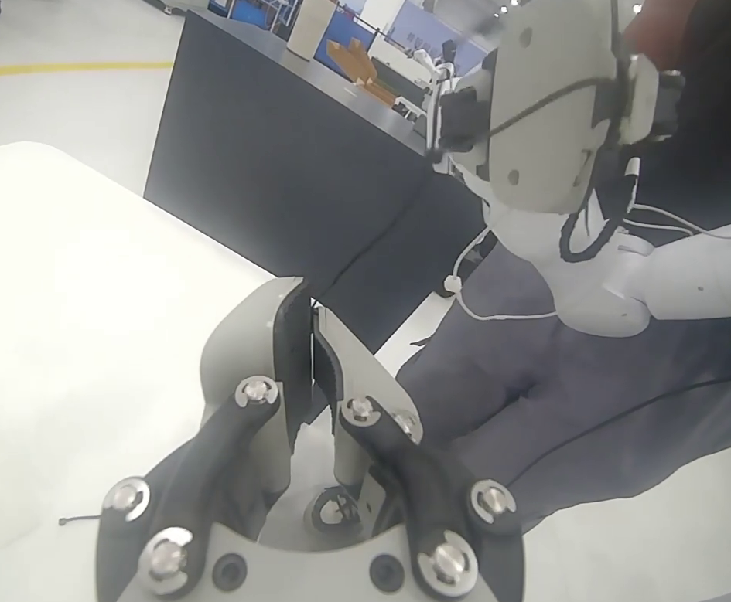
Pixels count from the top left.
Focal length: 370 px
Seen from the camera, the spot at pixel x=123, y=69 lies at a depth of 249.7 cm.
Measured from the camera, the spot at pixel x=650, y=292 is 42.2 cm away.
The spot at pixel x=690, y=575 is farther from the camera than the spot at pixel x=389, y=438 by 197.9 cm.
